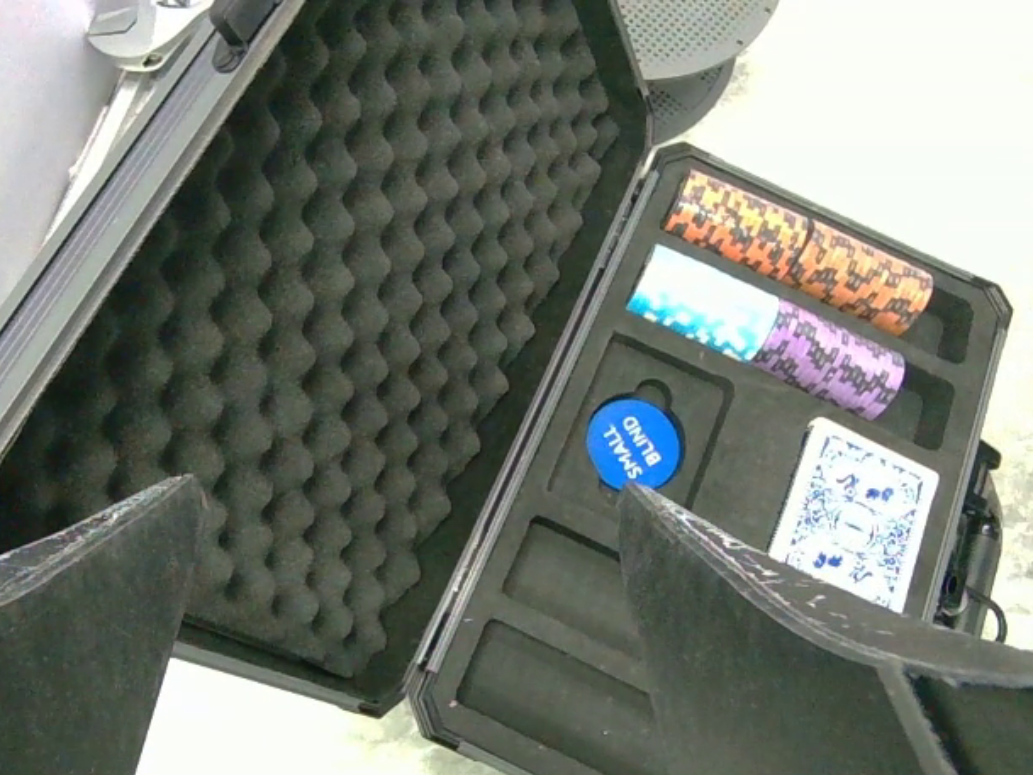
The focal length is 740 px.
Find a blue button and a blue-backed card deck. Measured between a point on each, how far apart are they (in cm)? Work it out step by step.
Blue button: pixel (633, 445), depth ≈ 37.3 cm
Blue-backed card deck: pixel (857, 509), depth ≈ 34.7 cm
Gap in the image plane ≈ 10.5 cm
Depth gap = 37.3 - 34.7 = 2.6 cm
Total distance = sqrt(gap in the image plane^2 + depth gap^2) = sqrt(10.5^2 + 2.6^2) = 10.8 cm
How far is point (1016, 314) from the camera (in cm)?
44.9
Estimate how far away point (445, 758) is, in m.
0.362
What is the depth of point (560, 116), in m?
0.363
